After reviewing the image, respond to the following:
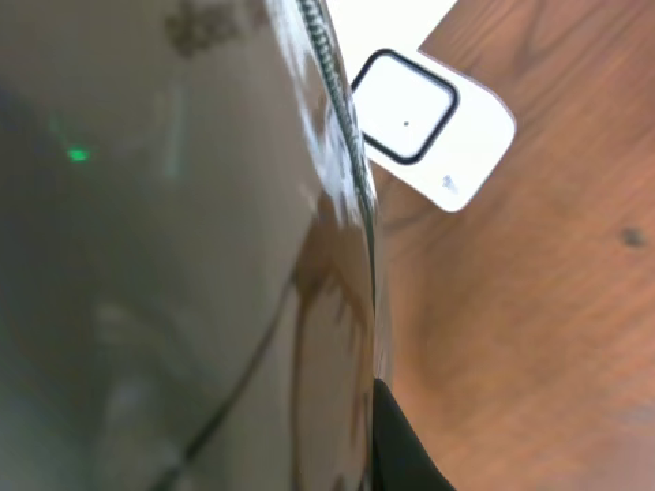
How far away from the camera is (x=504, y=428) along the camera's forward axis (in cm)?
31.6

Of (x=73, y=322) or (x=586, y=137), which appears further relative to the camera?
(x=586, y=137)

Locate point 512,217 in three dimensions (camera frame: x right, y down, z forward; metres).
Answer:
(0.147, -0.022, 0.347)

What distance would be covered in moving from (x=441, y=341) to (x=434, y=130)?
168 millimetres

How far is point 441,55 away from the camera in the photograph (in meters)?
0.421

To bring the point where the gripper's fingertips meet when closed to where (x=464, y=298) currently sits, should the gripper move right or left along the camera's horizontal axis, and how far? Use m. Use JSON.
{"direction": "right", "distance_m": 0.109}

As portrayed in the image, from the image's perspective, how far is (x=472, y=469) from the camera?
1.058ft

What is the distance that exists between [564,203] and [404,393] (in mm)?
196

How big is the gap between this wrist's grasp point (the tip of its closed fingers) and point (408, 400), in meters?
0.291

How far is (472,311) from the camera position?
1.144ft

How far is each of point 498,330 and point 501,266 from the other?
5.0cm

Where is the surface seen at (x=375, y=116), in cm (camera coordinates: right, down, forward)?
(3.8, -10.2, 35.0)

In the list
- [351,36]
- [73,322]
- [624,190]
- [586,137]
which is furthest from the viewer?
[351,36]

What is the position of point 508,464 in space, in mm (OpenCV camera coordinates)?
(129, 156, 309)

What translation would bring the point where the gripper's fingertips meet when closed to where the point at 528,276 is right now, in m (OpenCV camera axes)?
(0.150, -0.011, 0.235)

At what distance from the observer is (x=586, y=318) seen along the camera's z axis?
302 mm

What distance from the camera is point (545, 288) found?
322 millimetres

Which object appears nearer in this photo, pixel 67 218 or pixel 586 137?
pixel 67 218

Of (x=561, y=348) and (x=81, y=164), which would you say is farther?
(x=561, y=348)

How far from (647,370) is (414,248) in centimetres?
19.0

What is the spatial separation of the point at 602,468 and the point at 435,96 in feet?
0.919

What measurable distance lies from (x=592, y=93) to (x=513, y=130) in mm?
62

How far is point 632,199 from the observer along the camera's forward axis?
30.1 cm

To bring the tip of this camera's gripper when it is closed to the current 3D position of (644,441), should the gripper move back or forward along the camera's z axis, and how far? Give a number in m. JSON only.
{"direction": "forward", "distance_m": 0.173}

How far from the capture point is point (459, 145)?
0.327m

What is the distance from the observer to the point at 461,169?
342 mm

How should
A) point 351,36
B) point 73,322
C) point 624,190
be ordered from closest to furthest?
point 73,322 → point 624,190 → point 351,36
